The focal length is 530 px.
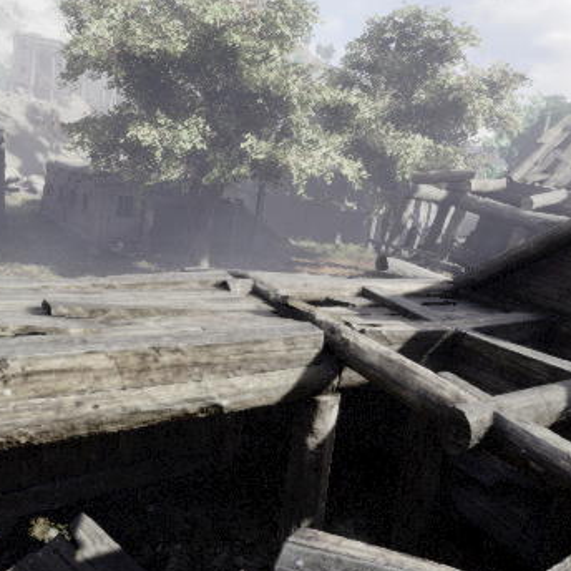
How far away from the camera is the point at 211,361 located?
5.52 metres

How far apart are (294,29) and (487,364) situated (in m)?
15.9

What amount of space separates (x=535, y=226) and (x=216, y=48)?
11119 mm

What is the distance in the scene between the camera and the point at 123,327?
5978 millimetres

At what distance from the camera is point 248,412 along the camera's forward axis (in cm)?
923

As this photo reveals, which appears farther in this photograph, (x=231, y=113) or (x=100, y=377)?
(x=231, y=113)

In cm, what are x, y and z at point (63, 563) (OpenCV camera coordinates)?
(-266, 345, 712)

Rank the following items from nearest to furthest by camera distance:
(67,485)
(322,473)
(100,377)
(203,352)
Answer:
(100,377) → (203,352) → (322,473) → (67,485)

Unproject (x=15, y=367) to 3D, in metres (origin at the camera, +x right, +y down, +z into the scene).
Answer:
(-2.12, 0.66, 4.72)

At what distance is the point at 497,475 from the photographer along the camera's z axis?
8774mm

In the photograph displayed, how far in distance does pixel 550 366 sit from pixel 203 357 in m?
3.96

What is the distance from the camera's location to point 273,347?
5.86 m

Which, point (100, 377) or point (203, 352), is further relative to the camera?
point (203, 352)

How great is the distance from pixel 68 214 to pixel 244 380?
999 inches

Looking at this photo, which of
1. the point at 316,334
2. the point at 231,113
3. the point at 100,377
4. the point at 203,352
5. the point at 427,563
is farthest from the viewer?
the point at 231,113

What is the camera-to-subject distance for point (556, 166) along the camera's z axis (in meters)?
17.9

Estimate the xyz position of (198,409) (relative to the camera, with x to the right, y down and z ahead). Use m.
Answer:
(-0.83, 1.24, 5.55)

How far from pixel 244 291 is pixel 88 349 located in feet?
10.8

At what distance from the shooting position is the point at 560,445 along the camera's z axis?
155 inches

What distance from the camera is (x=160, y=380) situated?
17.5 ft

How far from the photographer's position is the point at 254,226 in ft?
96.7

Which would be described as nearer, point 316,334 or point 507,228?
point 316,334

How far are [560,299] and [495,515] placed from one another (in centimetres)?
371
